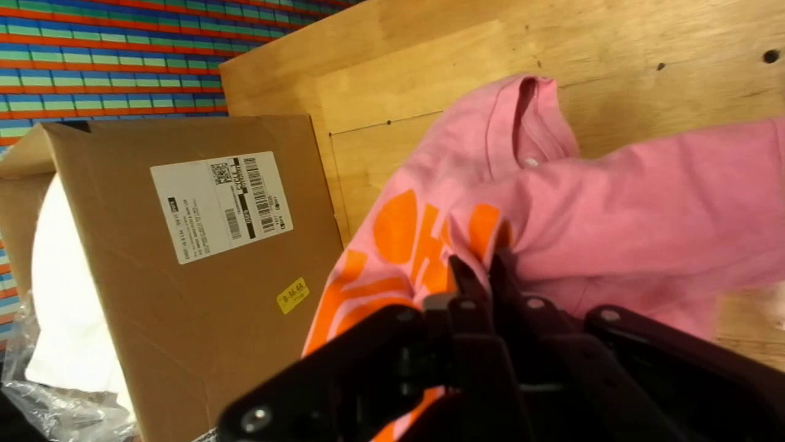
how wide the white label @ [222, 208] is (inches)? About 4.0 in.
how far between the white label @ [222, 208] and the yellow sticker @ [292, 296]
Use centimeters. About 14.0 cm.
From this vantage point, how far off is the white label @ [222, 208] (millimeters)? About 497 mm.
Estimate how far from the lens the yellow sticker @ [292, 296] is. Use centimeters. About 56.0 cm.
